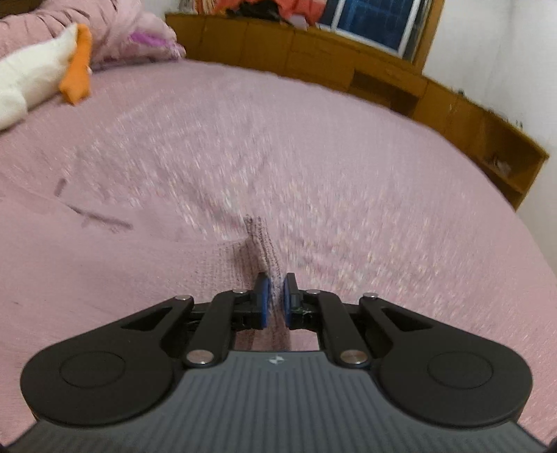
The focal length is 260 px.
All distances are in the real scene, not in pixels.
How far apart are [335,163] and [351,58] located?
1.880 m

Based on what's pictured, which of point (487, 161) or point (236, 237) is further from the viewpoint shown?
point (487, 161)

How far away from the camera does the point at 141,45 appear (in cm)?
85.9

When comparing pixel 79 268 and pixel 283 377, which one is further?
pixel 79 268

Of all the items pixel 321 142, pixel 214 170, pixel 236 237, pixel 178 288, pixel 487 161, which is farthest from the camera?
pixel 487 161

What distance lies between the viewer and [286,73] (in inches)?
75.89

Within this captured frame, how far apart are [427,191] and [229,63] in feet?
6.718

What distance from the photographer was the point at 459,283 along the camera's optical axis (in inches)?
10.56

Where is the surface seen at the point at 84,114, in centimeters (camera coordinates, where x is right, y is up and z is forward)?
(-43.4, 23.1, 42.0)

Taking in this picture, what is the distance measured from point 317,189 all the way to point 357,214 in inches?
2.63

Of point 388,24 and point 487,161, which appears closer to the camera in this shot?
point 487,161

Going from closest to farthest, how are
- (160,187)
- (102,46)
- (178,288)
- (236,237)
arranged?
(178,288) → (236,237) → (160,187) → (102,46)

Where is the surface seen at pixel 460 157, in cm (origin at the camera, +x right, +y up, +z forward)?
(76.4, 25.5, 87.3)

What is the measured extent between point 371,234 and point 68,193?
1.250ft

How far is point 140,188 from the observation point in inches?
10.87

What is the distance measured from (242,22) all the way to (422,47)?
70.98 inches

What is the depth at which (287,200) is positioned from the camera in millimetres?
325

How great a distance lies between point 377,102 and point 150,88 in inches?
85.10

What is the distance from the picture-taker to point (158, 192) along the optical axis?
279 millimetres

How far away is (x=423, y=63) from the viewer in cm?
202.1

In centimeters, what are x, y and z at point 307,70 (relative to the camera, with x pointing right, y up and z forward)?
(23.6, 122.5, 189.3)

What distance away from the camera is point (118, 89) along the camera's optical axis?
0.572 meters

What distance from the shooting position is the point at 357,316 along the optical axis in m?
0.087
